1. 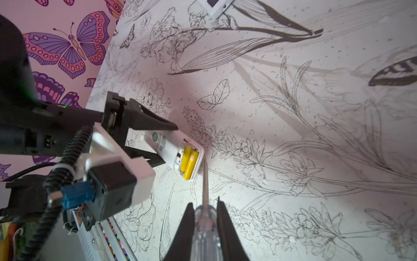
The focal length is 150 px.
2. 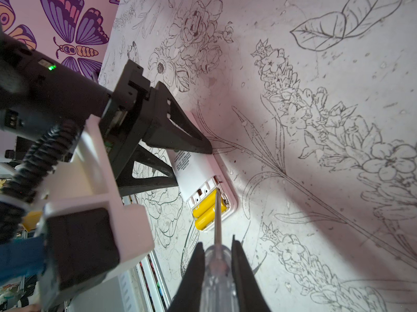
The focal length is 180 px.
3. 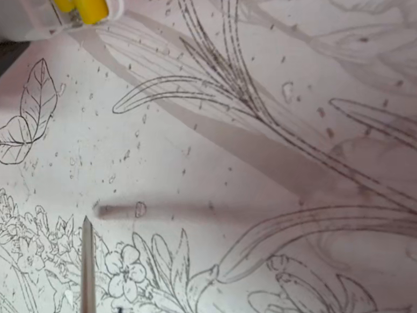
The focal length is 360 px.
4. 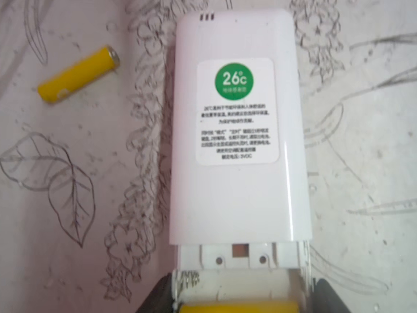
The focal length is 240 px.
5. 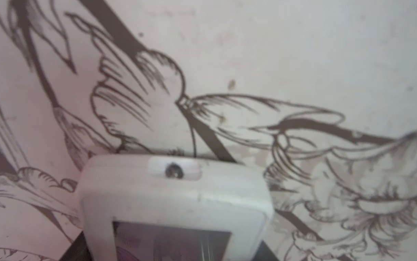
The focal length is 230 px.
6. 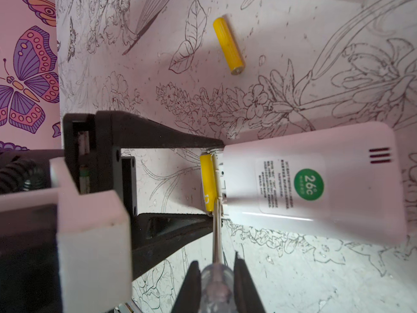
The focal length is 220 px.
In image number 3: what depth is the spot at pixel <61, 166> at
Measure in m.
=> 0.170 metres
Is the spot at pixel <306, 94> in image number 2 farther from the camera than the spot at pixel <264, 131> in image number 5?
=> yes
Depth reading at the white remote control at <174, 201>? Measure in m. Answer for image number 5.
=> 0.063 metres
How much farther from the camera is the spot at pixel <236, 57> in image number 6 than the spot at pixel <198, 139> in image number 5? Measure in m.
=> 0.082 metres
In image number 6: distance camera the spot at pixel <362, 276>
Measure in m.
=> 0.115 metres
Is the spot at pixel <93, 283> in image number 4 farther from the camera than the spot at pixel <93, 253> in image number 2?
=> yes
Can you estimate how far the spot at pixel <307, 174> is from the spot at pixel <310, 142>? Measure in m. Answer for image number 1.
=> 0.035 metres
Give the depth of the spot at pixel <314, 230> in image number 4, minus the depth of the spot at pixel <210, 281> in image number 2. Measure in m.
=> 0.049 metres
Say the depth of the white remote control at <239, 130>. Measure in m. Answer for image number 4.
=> 0.095 metres
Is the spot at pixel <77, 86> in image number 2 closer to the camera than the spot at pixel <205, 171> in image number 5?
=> no
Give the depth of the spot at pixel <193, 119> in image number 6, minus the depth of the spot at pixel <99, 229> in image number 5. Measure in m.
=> 0.136 metres
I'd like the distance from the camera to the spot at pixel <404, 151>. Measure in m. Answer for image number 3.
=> 0.122 metres
